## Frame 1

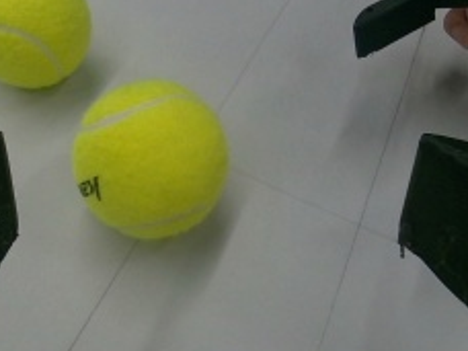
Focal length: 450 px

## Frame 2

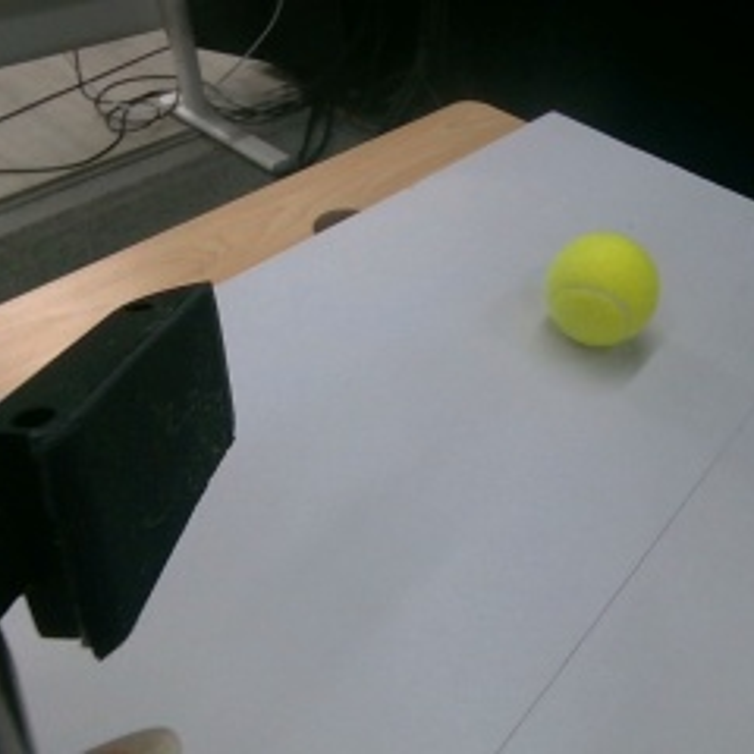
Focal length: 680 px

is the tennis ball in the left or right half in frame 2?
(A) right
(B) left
(A) right
